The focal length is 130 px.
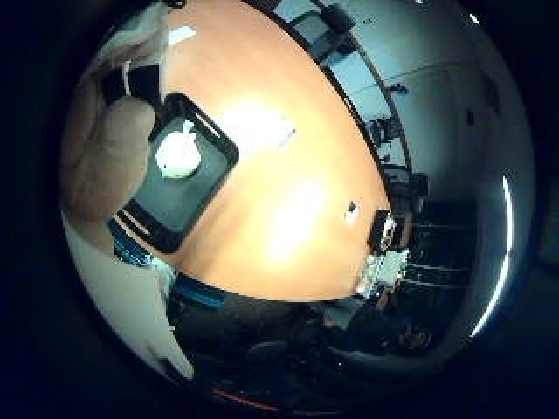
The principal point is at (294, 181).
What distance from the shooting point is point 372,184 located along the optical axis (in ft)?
4.00

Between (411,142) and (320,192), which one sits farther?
(411,142)

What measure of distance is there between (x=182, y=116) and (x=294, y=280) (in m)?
0.90

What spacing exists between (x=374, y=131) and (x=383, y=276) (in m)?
2.35

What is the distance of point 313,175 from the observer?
2.310ft

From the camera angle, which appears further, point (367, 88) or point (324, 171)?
point (367, 88)

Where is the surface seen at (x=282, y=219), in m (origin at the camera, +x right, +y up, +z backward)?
(-0.060, -0.181, -0.574)

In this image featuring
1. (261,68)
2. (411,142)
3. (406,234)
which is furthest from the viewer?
(406,234)

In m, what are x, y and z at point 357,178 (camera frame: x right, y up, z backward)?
(0.503, 0.002, -1.002)

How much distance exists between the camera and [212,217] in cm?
40.2

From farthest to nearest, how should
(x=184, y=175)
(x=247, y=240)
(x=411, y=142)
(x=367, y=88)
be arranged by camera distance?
(x=411, y=142) → (x=367, y=88) → (x=247, y=240) → (x=184, y=175)

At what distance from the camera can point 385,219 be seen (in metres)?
1.14

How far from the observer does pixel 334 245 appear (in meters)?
0.81

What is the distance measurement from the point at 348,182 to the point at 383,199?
0.92m

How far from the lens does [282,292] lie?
1.786 feet

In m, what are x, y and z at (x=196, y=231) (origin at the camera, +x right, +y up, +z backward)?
(-0.342, -0.181, -0.364)

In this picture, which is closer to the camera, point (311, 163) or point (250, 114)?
point (250, 114)

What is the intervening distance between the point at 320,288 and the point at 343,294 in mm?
447

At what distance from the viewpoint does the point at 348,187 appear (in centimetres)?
91.4

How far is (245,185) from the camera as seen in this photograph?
48.3 cm

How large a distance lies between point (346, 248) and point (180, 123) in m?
1.22

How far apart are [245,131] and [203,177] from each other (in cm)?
23.7

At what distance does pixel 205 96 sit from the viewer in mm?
383
